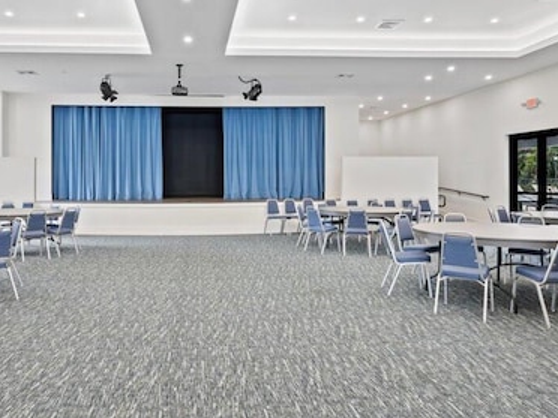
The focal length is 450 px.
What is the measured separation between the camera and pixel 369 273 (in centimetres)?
740

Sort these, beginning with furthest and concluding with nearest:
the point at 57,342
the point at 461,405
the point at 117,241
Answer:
1. the point at 117,241
2. the point at 57,342
3. the point at 461,405

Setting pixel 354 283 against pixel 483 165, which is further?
pixel 483 165

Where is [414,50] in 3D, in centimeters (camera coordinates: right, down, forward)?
(274, -330, 964)

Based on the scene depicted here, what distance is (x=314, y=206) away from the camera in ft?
32.8

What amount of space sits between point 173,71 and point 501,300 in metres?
7.81

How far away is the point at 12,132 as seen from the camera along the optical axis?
42.2 feet

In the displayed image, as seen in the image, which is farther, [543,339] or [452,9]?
[452,9]

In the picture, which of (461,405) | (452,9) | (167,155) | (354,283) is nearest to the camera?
(461,405)

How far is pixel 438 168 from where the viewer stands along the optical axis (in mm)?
16045

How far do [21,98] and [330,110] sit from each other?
9.88 meters

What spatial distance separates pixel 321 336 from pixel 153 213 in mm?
9073

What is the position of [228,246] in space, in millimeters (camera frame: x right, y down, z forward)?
(-1153, 810, 10074)

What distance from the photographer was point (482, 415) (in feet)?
10.4

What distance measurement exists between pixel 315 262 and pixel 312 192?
301 inches

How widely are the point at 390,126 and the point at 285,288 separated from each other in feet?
49.3

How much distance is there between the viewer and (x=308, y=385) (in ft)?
11.3

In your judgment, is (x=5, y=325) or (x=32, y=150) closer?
(x=5, y=325)

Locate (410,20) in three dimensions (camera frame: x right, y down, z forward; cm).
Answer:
(237, -351, 857)

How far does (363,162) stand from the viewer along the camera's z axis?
1431cm

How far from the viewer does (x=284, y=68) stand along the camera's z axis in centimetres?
1013

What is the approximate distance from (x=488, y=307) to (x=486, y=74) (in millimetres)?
7975

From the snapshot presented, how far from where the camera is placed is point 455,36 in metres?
9.76
